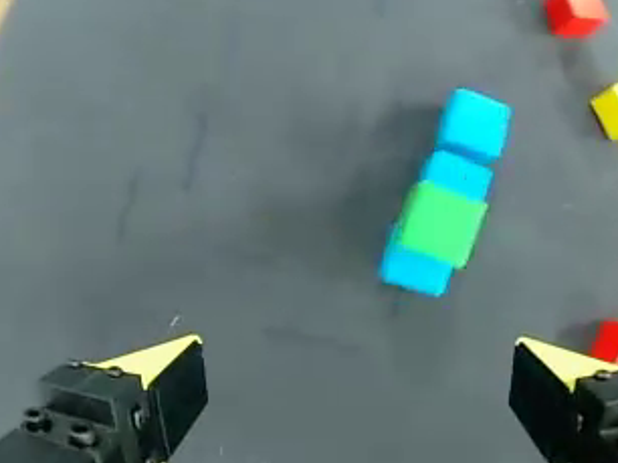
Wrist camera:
Operator: To hold on to the red cube at (576, 9) for as long as possible while panning, which way should the camera go, right or left?
Robot: right
Operator: If you widened the canvas to add room next to the red cube at (576, 9) on the side away from the blue cube at (473, 124), which edge would you extend, left or right?
Robot: right
